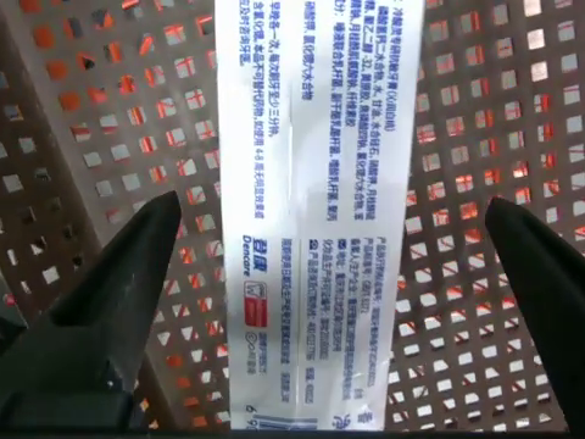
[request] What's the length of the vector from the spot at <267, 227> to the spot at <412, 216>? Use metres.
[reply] 0.083m.
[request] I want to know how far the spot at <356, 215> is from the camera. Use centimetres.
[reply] 8.9cm.
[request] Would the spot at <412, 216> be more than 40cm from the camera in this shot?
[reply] No.
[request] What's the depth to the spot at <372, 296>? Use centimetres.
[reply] 9.4cm.
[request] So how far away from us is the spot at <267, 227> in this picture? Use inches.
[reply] 3.5in.
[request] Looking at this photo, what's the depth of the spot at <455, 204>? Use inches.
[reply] 6.0in.
